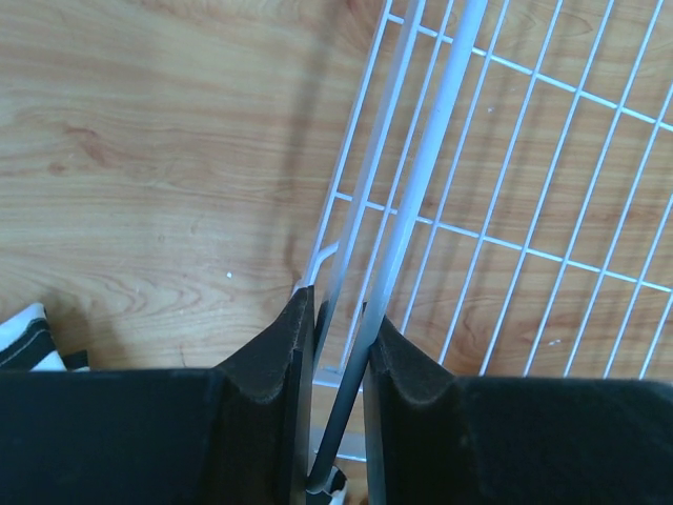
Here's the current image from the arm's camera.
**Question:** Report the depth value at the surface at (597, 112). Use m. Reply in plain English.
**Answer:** From the viewpoint of this photo, the surface at (597, 112) is 0.257 m away.

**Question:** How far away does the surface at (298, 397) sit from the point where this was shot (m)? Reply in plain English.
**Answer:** In camera coordinates, the surface at (298, 397) has a depth of 0.063 m.

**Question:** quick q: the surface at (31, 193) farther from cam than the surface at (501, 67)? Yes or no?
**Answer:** no

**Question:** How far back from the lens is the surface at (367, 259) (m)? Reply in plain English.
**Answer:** The depth at the surface at (367, 259) is 0.247 m.

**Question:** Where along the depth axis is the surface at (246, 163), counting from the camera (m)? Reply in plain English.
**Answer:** The camera is separated from the surface at (246, 163) by 0.226 m.

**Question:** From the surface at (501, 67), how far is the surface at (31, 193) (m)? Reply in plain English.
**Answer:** A straight line from the surface at (501, 67) to the surface at (31, 193) would be 0.269 m long.

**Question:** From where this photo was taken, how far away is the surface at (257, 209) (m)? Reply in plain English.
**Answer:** The distance from the camera to the surface at (257, 209) comes out to 0.231 m.

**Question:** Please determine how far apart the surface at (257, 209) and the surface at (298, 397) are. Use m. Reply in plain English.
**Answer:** The vector from the surface at (257, 209) to the surface at (298, 397) has a length of 0.180 m.

